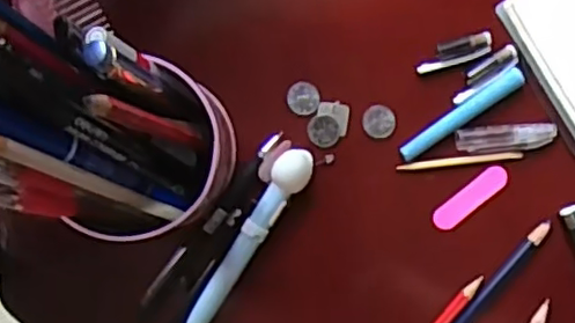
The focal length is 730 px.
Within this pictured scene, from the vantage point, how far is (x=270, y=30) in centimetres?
42.8

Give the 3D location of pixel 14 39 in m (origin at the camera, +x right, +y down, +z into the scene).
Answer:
(-0.107, -0.048, 0.287)

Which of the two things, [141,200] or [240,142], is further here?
[240,142]

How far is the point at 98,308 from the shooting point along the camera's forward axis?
0.47 meters

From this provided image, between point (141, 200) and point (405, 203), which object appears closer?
point (141, 200)

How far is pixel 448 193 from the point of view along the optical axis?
0.42 meters

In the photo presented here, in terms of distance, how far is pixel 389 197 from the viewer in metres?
0.42

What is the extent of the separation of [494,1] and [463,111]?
0.223 ft

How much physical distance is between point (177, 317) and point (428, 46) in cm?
21.3

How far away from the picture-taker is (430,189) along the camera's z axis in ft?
1.39

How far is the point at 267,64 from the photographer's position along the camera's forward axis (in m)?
0.43

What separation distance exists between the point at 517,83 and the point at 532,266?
10.4cm

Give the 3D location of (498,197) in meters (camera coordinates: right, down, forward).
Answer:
(0.121, 0.021, 0.422)

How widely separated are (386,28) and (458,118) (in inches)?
2.61

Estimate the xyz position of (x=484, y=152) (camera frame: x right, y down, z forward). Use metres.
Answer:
(0.113, -0.005, 0.422)

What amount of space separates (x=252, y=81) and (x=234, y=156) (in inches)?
1.77

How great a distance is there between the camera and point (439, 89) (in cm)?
42.4

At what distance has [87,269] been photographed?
0.46m

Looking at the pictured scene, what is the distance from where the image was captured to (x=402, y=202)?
425 millimetres

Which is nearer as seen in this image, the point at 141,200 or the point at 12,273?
the point at 141,200

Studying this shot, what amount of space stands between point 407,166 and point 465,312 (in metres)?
0.09
